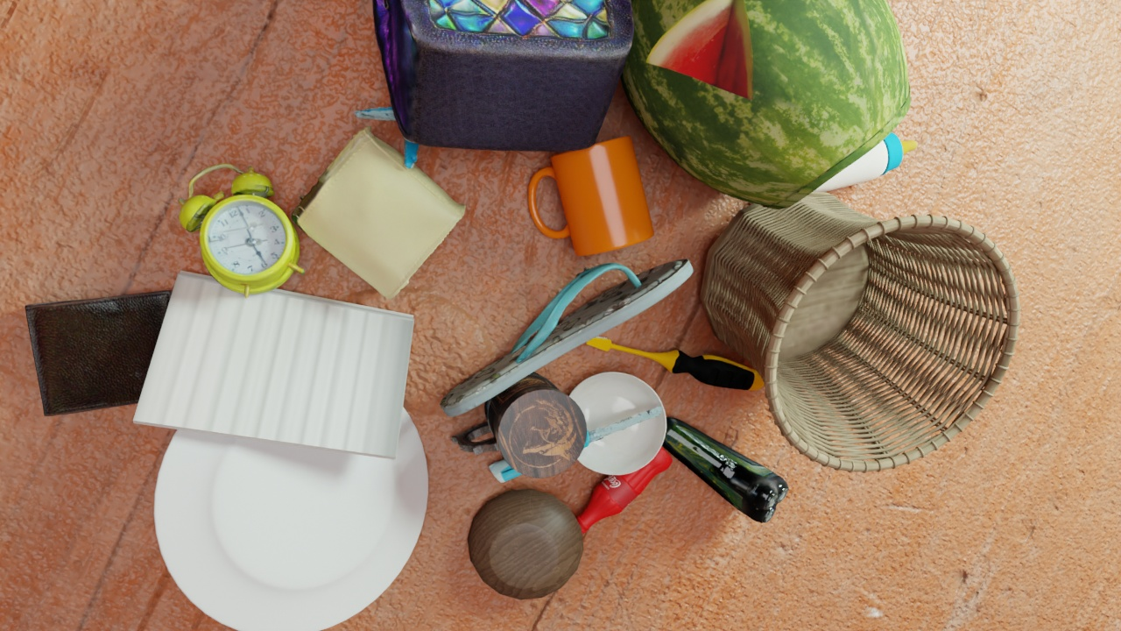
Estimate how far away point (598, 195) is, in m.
0.724
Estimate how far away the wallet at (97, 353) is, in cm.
70.2
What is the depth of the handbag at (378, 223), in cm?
71.6
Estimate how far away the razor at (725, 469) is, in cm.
83.1
